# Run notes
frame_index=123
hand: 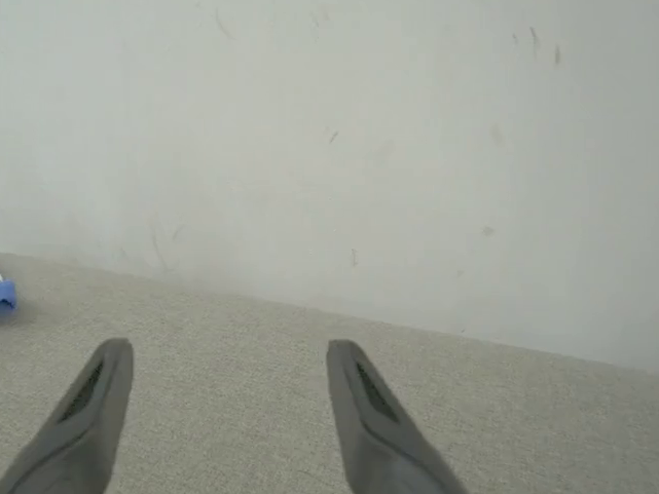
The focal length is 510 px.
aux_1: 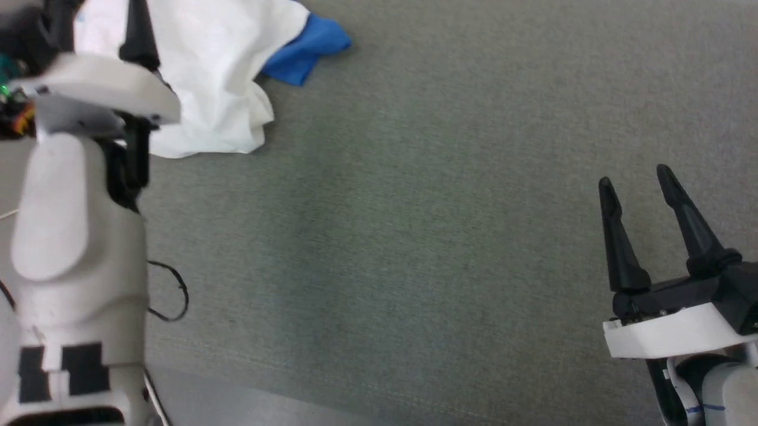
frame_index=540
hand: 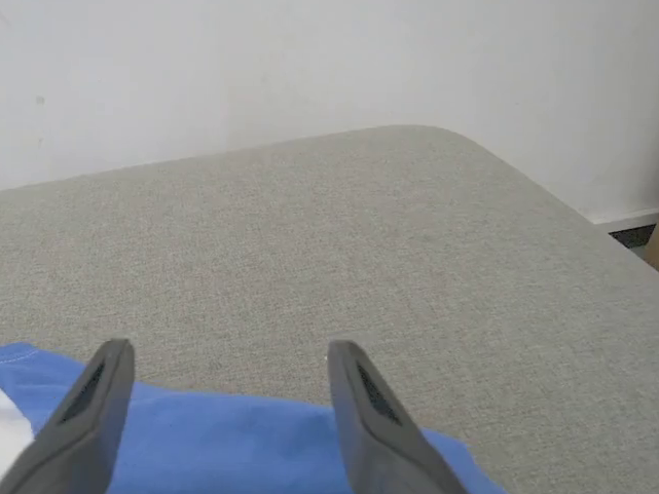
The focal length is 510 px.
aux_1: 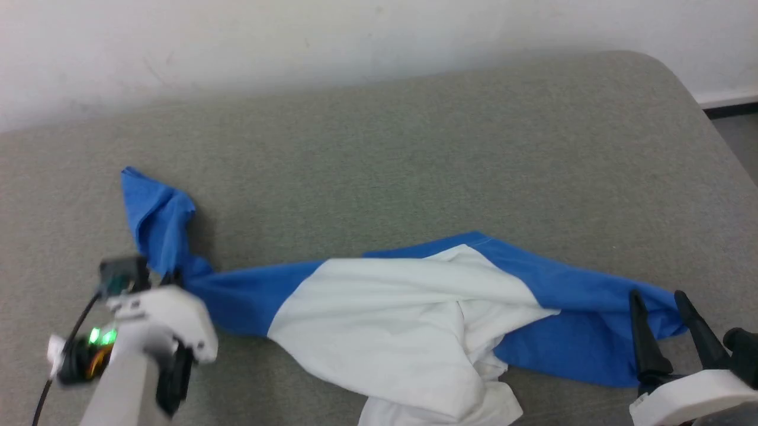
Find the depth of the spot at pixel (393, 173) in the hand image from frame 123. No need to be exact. 20 inches.
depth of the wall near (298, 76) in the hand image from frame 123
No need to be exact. 20 inches.
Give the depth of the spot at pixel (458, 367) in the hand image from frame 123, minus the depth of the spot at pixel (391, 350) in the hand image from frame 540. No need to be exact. 3 inches.
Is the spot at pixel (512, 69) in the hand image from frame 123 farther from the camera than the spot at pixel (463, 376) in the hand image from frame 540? Yes.
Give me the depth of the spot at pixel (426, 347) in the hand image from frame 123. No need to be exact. 15 inches.
